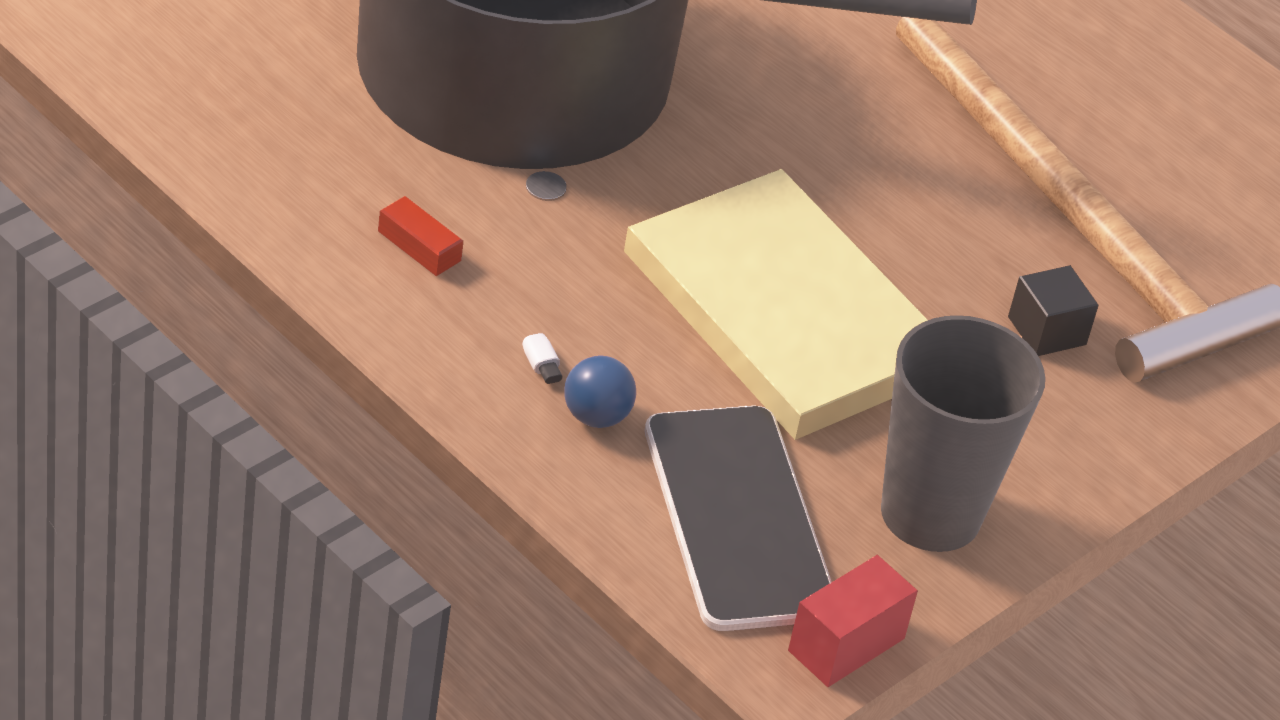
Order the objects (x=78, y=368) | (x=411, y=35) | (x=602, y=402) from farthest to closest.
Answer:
(x=411, y=35) > (x=602, y=402) > (x=78, y=368)

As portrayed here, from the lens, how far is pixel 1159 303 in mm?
2013

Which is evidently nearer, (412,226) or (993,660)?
(412,226)

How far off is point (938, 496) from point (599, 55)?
349mm

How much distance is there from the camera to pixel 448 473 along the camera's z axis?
1894 mm

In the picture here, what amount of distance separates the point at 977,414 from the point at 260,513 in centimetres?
56.7

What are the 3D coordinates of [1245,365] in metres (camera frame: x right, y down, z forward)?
(0.353, 0.003, 2.009)

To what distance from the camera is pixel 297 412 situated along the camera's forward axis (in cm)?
308.3

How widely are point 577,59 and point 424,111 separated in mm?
105

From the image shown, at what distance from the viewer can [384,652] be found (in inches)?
54.84

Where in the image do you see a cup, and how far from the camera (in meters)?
[948,450], 1.805 meters

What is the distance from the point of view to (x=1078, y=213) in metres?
2.06

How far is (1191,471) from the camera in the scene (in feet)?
6.37

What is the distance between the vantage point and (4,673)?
170.2 centimetres

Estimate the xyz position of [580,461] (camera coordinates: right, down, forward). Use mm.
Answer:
(-33, 56, 1888)

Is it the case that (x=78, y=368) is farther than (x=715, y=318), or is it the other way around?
(x=715, y=318)

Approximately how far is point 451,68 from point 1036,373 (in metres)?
0.41

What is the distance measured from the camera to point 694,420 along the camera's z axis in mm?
1910
